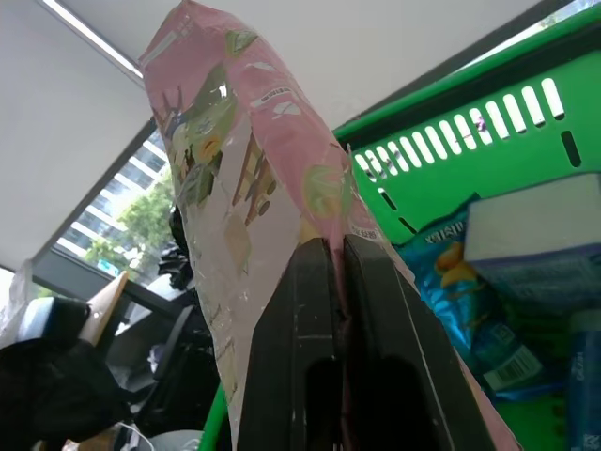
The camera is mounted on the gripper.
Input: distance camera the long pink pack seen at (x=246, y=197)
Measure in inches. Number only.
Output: 5.3
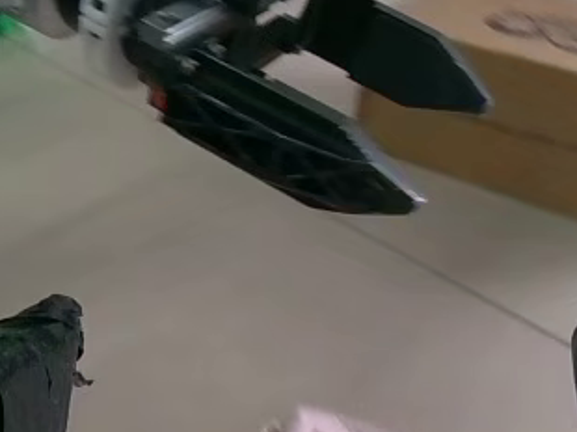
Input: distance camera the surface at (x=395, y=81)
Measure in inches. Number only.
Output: 10.6
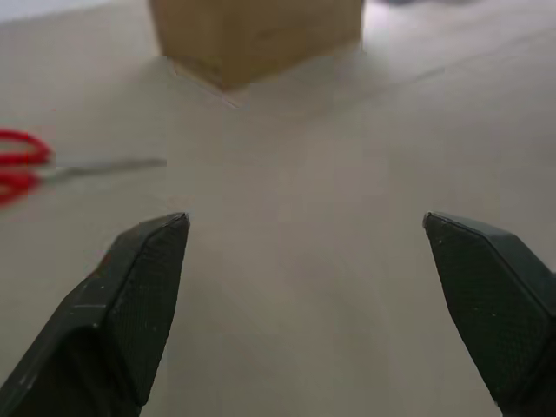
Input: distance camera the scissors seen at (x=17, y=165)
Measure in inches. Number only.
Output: 10.0
